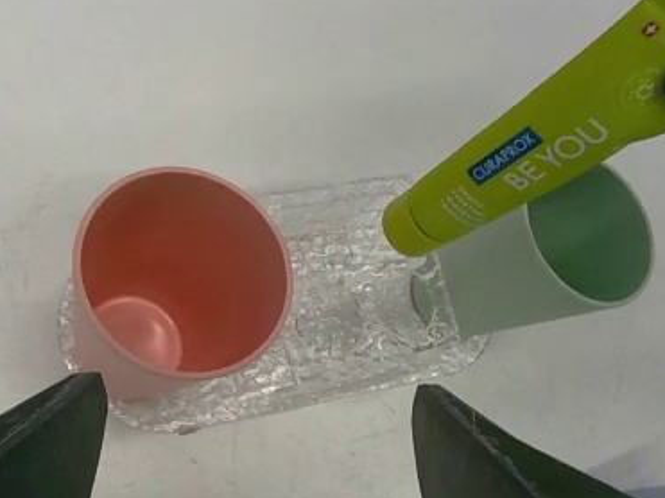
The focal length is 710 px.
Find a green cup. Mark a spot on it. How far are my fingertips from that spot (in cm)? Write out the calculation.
Where the fingertips would meet: at (255, 395), depth ~ 14.9 cm
Green cup: at (572, 253), depth ~ 41.8 cm
Ahead = object depth - fingertip depth = 41.8 - 14.9 = 26.9 cm
Right of the fingertips ~ 17.9 cm
Down from the fingertips ~ -5.3 cm
Distance = sqrt(ahead**2 + right**2 + down**2) = sqrt(26.9**2 + 17.9**2 + (-5.3)**2) = 32.7 cm
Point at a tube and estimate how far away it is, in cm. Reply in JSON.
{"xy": [603, 101], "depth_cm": 21.4}
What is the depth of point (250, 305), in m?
0.32
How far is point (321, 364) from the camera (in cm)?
43.2
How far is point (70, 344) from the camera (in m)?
0.38
